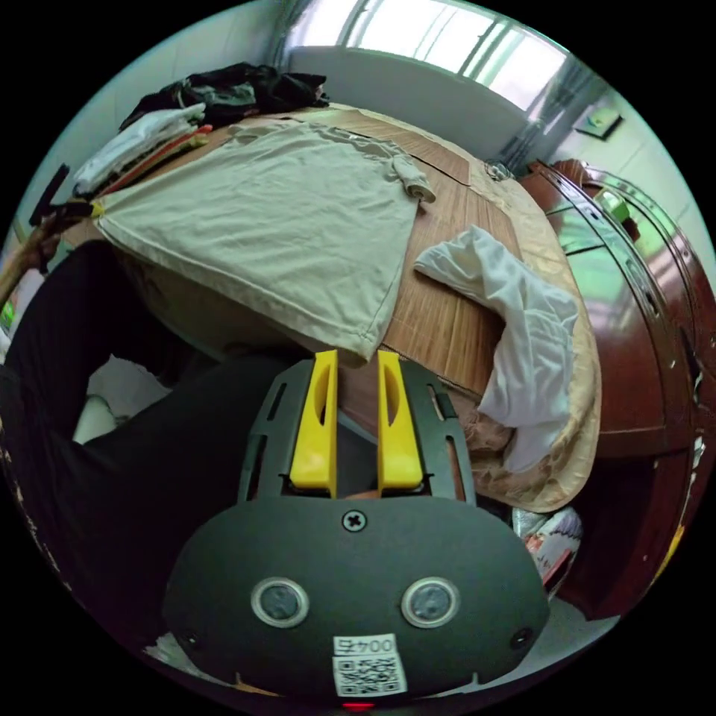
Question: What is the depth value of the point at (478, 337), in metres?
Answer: 0.252

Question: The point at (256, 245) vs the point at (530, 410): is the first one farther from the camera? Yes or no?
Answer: yes

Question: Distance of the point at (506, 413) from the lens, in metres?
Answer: 0.182

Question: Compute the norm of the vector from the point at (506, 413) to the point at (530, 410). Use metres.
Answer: 0.031

